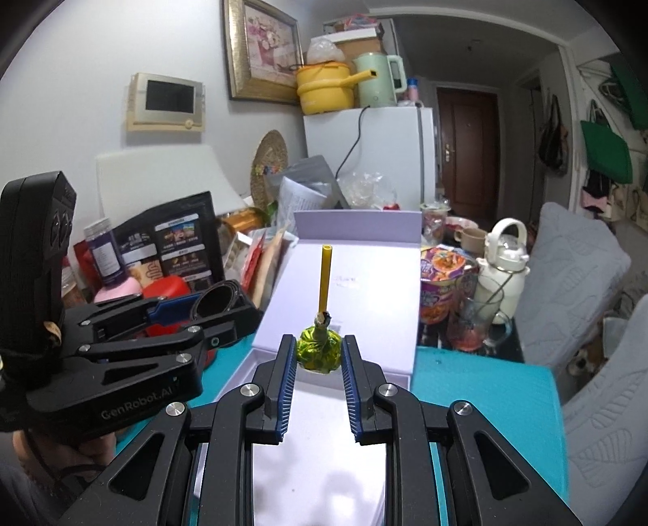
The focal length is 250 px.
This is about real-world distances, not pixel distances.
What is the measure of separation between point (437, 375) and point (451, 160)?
11.850ft

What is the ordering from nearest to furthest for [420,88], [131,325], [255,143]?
[131,325], [255,143], [420,88]

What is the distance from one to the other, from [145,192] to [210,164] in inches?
8.45

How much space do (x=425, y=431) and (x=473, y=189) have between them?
12.710 ft

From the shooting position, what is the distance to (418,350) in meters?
0.355

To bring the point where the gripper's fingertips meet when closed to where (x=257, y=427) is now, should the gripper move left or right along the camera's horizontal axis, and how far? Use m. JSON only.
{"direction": "left", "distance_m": 0.020}

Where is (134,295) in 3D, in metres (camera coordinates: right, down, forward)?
(-0.140, 0.015, 0.152)

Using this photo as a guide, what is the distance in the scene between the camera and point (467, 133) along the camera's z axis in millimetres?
2601

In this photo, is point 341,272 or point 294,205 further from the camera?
point 294,205

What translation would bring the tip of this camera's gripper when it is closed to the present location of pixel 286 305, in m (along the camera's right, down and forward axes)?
(-0.049, 0.008, 0.243)

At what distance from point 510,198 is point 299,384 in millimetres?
3484

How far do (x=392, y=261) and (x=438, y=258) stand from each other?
0.400 feet

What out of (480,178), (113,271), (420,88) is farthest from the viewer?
(480,178)

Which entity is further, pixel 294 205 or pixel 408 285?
pixel 294 205

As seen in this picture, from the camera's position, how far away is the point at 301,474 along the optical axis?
0.219 meters

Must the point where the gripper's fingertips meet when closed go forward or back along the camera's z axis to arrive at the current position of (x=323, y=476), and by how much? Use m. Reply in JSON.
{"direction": "forward", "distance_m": 0.086}

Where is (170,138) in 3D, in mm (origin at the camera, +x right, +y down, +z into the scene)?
(-366, -341, 471)

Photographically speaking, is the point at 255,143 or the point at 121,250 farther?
the point at 255,143

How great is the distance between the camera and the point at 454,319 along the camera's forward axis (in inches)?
13.84

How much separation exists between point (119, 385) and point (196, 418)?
0.105 ft

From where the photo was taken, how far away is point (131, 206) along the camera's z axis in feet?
1.349

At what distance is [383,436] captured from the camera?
65 millimetres

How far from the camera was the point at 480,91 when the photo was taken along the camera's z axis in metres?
2.149

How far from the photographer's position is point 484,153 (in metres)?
2.616

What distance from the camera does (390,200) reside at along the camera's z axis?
65.5cm

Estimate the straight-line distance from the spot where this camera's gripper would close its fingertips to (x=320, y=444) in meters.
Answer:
0.209

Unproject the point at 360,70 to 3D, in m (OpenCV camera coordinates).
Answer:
(0.162, -0.798, 0.714)
